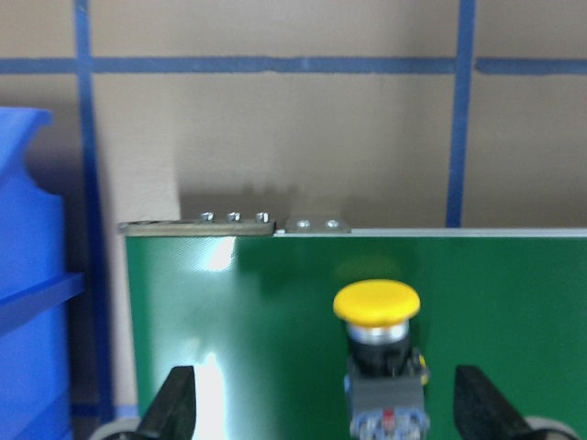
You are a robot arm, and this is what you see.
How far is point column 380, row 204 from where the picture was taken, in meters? Around 0.279 meters
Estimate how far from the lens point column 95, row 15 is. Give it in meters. Around 0.269 meters
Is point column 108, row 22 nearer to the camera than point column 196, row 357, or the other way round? Point column 196, row 357
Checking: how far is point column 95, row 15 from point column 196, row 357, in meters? Around 0.221 meters
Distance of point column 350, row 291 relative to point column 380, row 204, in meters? Around 0.082 meters
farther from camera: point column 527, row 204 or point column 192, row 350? Point column 527, row 204
